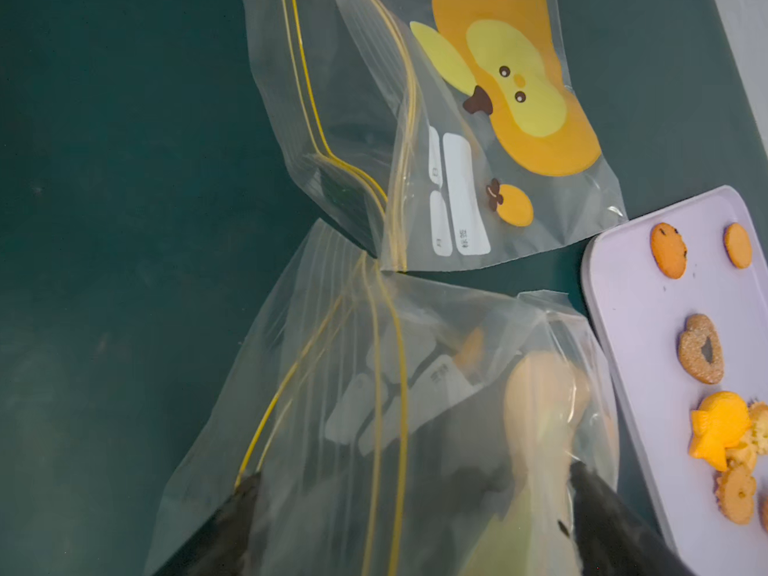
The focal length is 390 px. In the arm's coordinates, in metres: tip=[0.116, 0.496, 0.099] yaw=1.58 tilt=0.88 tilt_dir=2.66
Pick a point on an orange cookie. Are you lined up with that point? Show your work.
Orange cookie: pixel (669, 249)
Going straight down, the gripper lands at: (326, 456)
Error right in the image ≈ 0.273 m
Error up in the image ≈ 0.133 m
Image right, in the arm's axes = (cos(yaw), sin(yaw)) = (cos(1.58), sin(1.58)) = (-0.009, 1.000)
Image up, in the arm's axes = (-sin(yaw), cos(yaw)) = (-1.000, -0.009)
Move = error right · image right + error up · image up = 0.273 · (-0.009, 1.000) + 0.133 · (-1.000, -0.009) = (-0.135, 0.272) m
Target = tip + move = (0.116, 0.496) + (-0.135, 0.272) = (-0.019, 0.768) m
Distance to move = √((-0.135)² + 0.272²) = 0.304 m
Lined up (within 0.02 m)? 0.304 ≥ 0.02, so no
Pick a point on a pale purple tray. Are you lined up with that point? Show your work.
Pale purple tray: pixel (642, 305)
Going straight down, the gripper lands at: (326, 456)
Error right in the image ≈ 0.236 m
Error up in the image ≈ 0.087 m
Image right, in the arm's axes = (cos(yaw), sin(yaw)) = (cos(1.58), sin(1.58)) = (-0.009, 1.000)
Image up, in the arm's axes = (-sin(yaw), cos(yaw)) = (-1.000, -0.009)
Move = error right · image right + error up · image up = 0.236 · (-0.009, 1.000) + 0.087 · (-1.000, -0.009) = (-0.089, 0.235) m
Target = tip + move = (0.116, 0.496) + (-0.089, 0.235) = (0.027, 0.731) m
Distance to move = √((-0.089)² + 0.235²) = 0.251 m
Lined up (within 0.02 m)? 0.251 ≥ 0.02, so no
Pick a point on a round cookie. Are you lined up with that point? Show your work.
Round cookie: pixel (700, 348)
Going straight down, the gripper lands at: (326, 456)
Error right in the image ≈ 0.302 m
Error up in the image ≈ 0.060 m
Image right, in the arm's axes = (cos(yaw), sin(yaw)) = (cos(1.58), sin(1.58)) = (-0.009, 1.000)
Image up, in the arm's axes = (-sin(yaw), cos(yaw)) = (-1.000, -0.009)
Move = error right · image right + error up · image up = 0.302 · (-0.009, 1.000) + 0.060 · (-1.000, -0.009) = (-0.063, 0.301) m
Target = tip + move = (0.116, 0.496) + (-0.063, 0.301) = (0.053, 0.797) m
Distance to move = √((-0.063)² + 0.301²) = 0.308 m
Lined up (within 0.02 m)? 0.308 ≥ 0.02, so no
